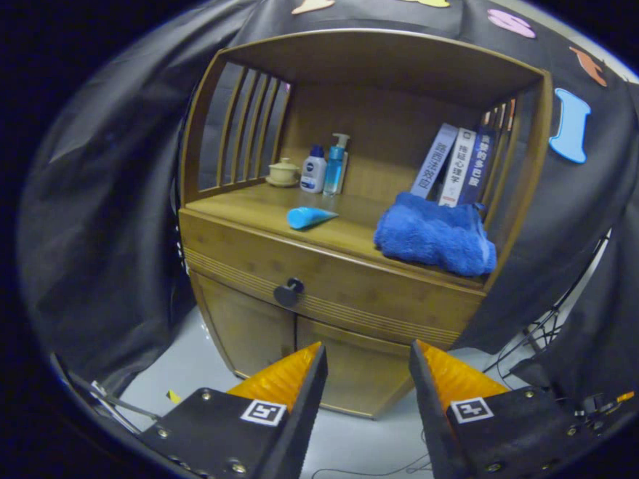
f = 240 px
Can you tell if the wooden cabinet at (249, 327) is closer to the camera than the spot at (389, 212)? No
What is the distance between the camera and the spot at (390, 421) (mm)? 602 millimetres
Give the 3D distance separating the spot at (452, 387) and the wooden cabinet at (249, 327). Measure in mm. 479 millimetres
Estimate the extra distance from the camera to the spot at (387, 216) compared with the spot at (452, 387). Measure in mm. 252 millimetres
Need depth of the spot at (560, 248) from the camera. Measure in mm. 487 millimetres
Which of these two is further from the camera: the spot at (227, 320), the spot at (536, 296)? The spot at (536, 296)
